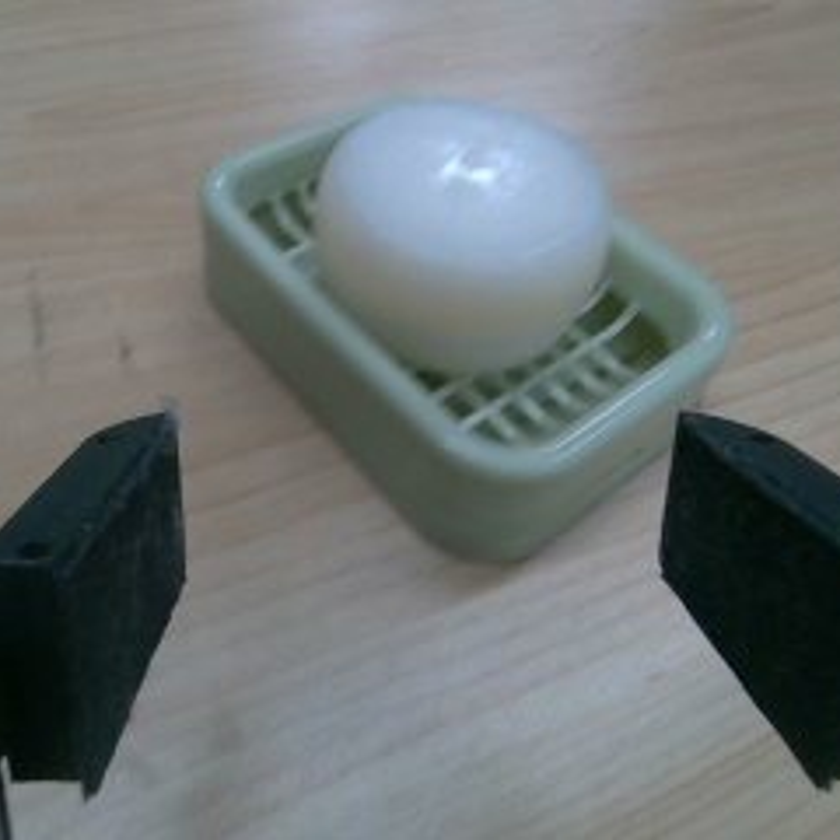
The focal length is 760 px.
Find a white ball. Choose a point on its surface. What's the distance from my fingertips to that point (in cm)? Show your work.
Where the fingertips would meet: at (415, 463), depth ≈ 11.2 cm
White ball: at (463, 201), depth ≈ 15.4 cm
Ahead = object depth − fingertip depth = 15.4 − 11.2 = 4.2 cm
Right of the fingertips ≈ 1.4 cm
Down from the fingertips ≈ -5.1 cm
Distance = √(ahead² + right² + down²) = √(4.2² + 1.4² + (-5.1)²) = 6.8 cm
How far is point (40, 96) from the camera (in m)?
0.266
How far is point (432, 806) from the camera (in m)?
0.134
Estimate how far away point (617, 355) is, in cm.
17.4
